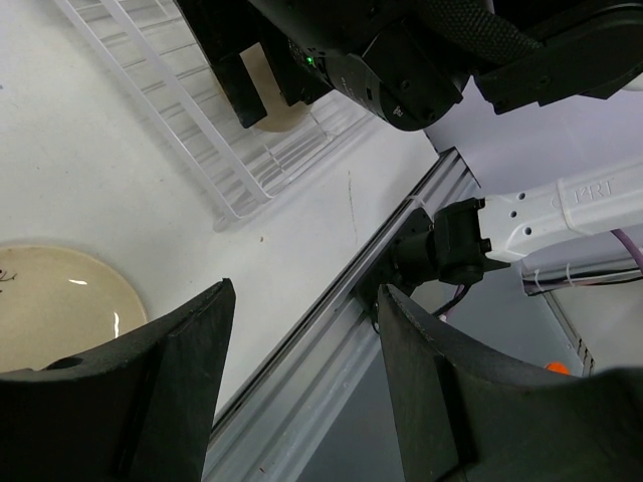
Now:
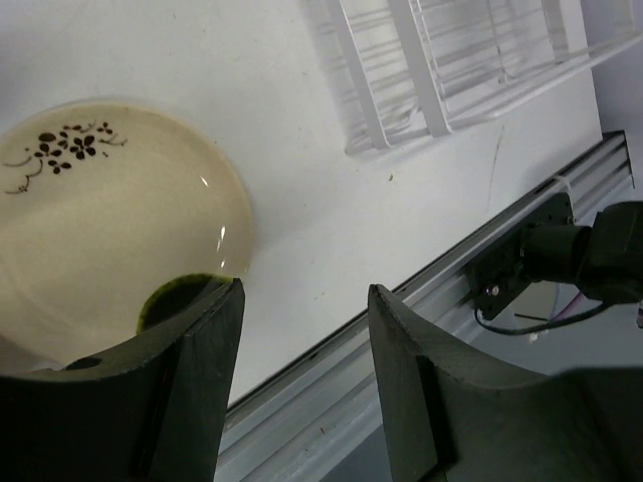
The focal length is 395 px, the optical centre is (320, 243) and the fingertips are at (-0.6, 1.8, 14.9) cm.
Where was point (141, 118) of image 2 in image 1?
[24, 254]
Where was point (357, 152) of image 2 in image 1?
[225, 227]
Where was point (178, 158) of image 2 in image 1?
[65, 275]
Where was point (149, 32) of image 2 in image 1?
[18, 186]
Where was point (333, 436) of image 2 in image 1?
[273, 471]
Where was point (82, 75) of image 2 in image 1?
out of view
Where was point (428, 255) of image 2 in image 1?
[316, 292]
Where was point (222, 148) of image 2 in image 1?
[104, 257]
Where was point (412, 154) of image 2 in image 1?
[275, 215]
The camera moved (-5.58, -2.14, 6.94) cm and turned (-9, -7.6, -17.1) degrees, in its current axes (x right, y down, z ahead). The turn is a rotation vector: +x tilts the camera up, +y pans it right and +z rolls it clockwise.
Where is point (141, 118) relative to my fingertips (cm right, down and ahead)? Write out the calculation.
In image 1: (24, 254)
Lens distortion: small
Corrected for the turn = (24, 254) rotated by (9, 7.6, 17.1) degrees = (110, 119)
Shift in x = 110 - 141 = -31 px
Pixels from centre = 110 - 320 = -210 px
Depth = (focal length × move right - pixels from centre × move ahead) / shift = (395 × (-5.58) - (-210) × 6.94) / (-31) = (-2204.1 - (-1457.4)) / (-31) = -746.7 / (-31) = 24.1 cm
Right of the camera ≈ -11.1 cm
Down from the camera ≈ -7.7 cm
Offset = (right, down, depth) - fingertips = (-11.1, -7.7, 24.1) - (-0.6, 1.8, 14.9) = (-10.5, -9.5, 9.2) cm
Between the fingers? no
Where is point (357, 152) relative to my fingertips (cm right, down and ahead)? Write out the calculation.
In image 1: (225, 227)
Lens distortion: small
Corrected for the turn = (225, 227) rotated by (9, 7.6, 17.1) degrees = (295, 146)
Shift in x = 295 - 357 = -62 px
Pixels from centre = 295 - 320 = -25 px
Depth = (focal length × move right - pixels from centre × move ahead) / shift = (395 × (-5.58) - (-25) × 6.94) / (-62) = (-2204.1 - (-173.5)) / (-62) = -2030.6 / (-62) = 32.8 cm
Right of the camera = (x - centre x) × depth / focal length = (357 - 320) × 32.8 / 395 = 3.1 cm
Down from the camera = (y - centre y) × depth / focal length = (152 - 243) × 32.8 / 395 = -7.6 cm
Offset = (right, down, depth) - fingertips = (3.1, -7.6, 32.8) - (-0.6, 1.8, 14.9) = (3.7, -9.4, 17.9) cm
Between the fingers? no
